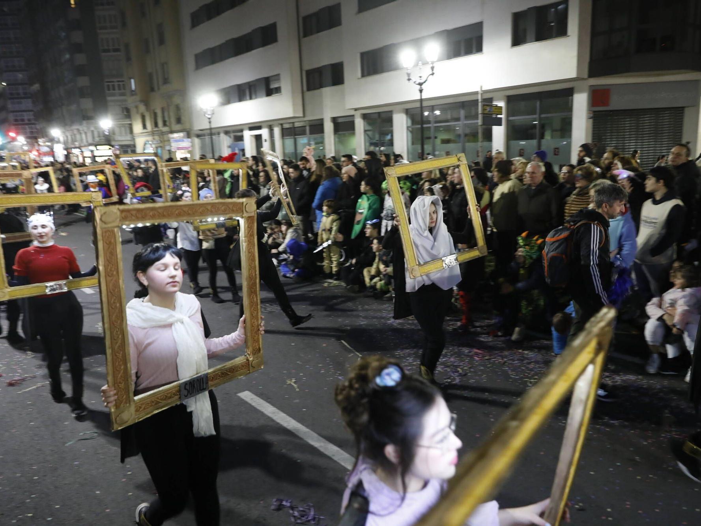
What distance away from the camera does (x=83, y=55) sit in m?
63.9

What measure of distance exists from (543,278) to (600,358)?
16.1 feet

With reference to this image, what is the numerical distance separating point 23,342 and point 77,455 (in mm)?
3972

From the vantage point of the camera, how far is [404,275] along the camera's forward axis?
17.3 feet

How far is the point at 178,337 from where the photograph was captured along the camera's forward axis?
117 inches

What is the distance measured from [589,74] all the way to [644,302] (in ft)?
42.4

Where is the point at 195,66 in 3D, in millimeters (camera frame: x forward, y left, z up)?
(40558, 11526, 14616)

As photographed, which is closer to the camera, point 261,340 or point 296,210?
point 261,340

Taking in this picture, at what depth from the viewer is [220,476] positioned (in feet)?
13.5

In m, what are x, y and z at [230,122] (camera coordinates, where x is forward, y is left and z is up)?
(36.85, 8.06, 9.52)

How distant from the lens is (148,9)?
44767 mm

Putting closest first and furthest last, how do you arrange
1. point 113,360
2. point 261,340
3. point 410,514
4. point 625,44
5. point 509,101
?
point 410,514, point 113,360, point 261,340, point 625,44, point 509,101

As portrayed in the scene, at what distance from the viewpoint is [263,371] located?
613 cm

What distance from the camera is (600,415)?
4.66m

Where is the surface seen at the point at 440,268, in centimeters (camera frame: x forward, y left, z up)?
(486, -81, -5)

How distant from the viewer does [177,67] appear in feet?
139

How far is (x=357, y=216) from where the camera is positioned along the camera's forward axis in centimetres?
896

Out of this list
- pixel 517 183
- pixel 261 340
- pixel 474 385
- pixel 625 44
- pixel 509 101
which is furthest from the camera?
pixel 509 101

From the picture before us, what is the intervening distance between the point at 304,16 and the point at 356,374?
3104 cm

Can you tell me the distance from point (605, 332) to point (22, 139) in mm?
68462

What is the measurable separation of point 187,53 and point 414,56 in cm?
2892

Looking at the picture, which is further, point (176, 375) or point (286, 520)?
point (286, 520)

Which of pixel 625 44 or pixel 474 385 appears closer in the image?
pixel 474 385
